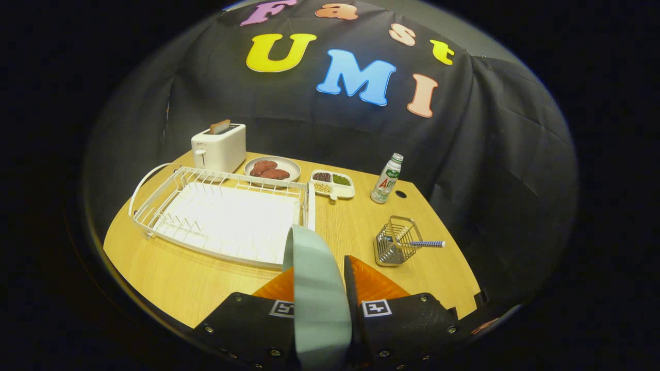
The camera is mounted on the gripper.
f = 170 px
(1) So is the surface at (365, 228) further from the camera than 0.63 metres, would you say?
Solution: No
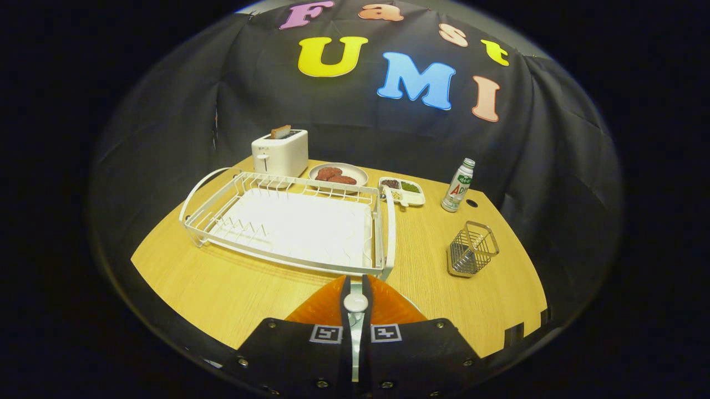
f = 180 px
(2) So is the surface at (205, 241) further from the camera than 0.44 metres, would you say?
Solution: No
